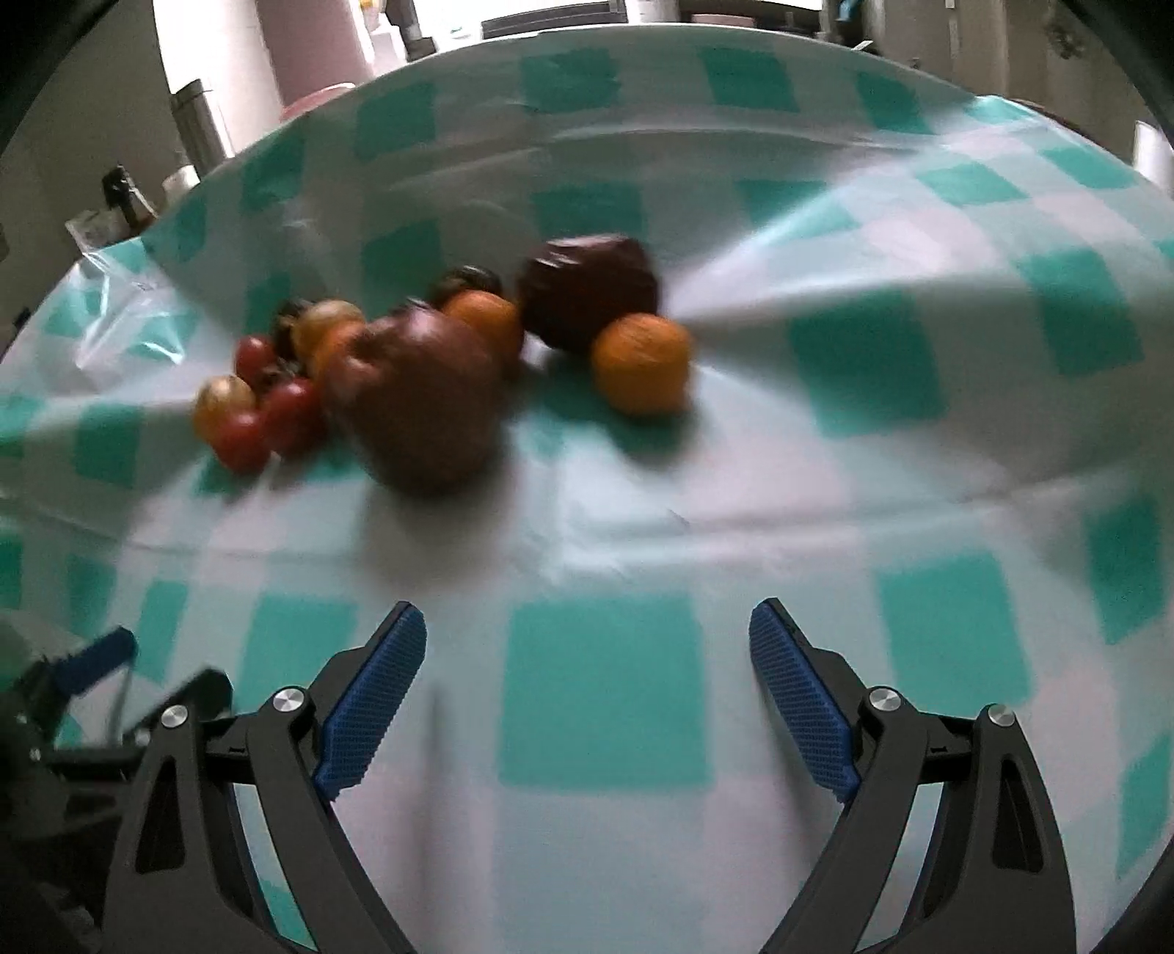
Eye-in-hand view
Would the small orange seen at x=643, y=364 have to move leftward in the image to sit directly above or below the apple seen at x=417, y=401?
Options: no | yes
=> yes
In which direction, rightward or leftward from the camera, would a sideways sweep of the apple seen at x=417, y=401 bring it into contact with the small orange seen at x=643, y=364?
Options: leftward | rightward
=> rightward
